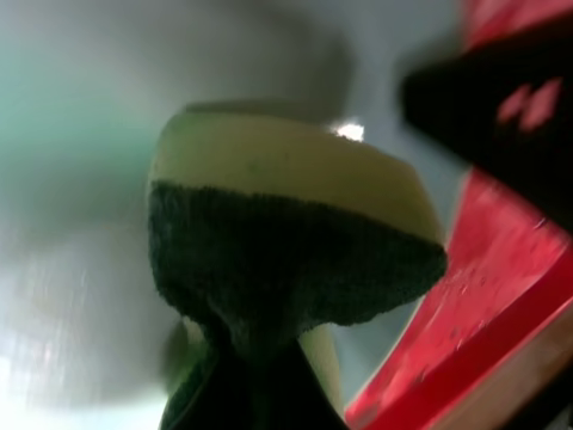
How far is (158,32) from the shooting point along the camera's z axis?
0.252 feet

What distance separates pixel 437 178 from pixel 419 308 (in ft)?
0.210

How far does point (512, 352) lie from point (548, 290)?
0.045 m

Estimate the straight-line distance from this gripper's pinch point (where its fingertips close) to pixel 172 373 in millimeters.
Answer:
38

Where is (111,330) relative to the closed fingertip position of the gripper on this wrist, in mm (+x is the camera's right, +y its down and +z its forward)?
(-39, -4, 4)

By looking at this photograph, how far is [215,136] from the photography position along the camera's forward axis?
84 mm

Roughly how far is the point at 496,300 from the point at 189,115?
19.1cm

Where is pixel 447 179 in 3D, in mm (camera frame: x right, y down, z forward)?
(58, -13, 144)

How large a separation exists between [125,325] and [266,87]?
0.235 ft

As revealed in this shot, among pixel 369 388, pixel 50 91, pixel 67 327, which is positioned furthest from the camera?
pixel 369 388

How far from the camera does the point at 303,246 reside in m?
0.081

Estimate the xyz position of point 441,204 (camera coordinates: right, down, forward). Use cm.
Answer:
(5.7, -0.4, 14.8)

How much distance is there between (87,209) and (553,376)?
37.5 centimetres

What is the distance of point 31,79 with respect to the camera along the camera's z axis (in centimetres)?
6.9

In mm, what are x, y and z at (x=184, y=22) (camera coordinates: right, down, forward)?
(-21, -40, 79)

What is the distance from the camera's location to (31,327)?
8.6 cm

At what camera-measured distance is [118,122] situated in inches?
3.13

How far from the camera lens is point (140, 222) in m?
0.091

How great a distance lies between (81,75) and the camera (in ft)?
0.239

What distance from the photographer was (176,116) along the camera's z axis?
3.35 inches

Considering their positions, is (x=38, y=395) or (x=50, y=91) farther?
(x=38, y=395)

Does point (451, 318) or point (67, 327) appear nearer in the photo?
point (67, 327)

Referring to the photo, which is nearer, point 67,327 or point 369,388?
point 67,327

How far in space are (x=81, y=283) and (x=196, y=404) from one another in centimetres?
4.8

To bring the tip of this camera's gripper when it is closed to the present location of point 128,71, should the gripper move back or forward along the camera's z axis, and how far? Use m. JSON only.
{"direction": "back", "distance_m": 0.018}

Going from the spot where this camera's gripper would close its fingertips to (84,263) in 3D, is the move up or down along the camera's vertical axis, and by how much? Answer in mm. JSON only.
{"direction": "up", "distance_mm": 23}

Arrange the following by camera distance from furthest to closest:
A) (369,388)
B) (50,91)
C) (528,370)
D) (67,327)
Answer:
(528,370) > (369,388) > (67,327) > (50,91)
